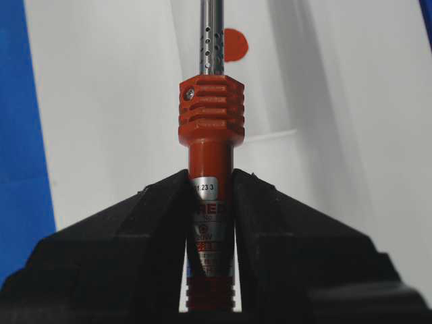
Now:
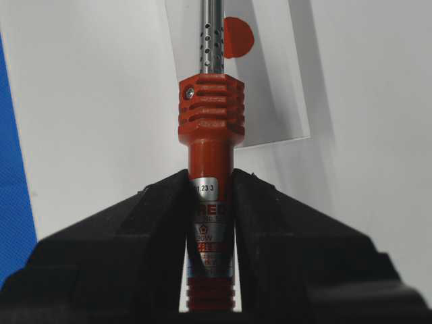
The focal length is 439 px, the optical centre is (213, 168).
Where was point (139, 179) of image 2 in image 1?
[148, 169]
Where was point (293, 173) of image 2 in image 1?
[284, 163]
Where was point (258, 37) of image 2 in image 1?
[253, 43]
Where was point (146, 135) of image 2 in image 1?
[155, 131]
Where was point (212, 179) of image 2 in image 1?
moved
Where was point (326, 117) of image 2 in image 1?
[312, 114]
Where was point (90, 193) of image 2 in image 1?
[105, 182]
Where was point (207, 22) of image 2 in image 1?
[207, 26]
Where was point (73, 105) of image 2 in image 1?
[91, 106]
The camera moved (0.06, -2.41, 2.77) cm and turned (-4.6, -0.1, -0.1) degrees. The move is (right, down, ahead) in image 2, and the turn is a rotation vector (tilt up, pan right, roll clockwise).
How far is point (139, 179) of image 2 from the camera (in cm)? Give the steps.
Match in image 1: (148, 169)
Lens distortion: small
With the camera's turn undone = (148, 169) rotated by (4.6, 0.1, 0.1) degrees = (149, 134)
Parallax in y = 134 − 179 = -45 px
Pixels from centre = 134 − 168 = -34 px
Depth = (focal length × move down − pixels from centre × move ahead) / parallax = (439 × (-2.41) − (-34) × 2.77) / (-45) = (-1057.99 − (-94.18)) / (-45) = -963.81 / (-45) = 21.4 cm
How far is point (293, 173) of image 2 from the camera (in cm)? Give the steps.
Match in image 1: (284, 163)
Lens distortion: small
With the camera's turn undone = (284, 163) rotated by (4.6, 0.1, 0.1) degrees = (285, 128)
Parallax in y = 128 − 173 = -45 px
Pixels from centre = 128 − 168 = -40 px
Depth = (focal length × move down − pixels from centre × move ahead) / parallax = (439 × (-2.41) − (-40) × 2.77) / (-45) = (-1057.99 − (-110.8)) / (-45) = -947.19 / (-45) = 21.0 cm
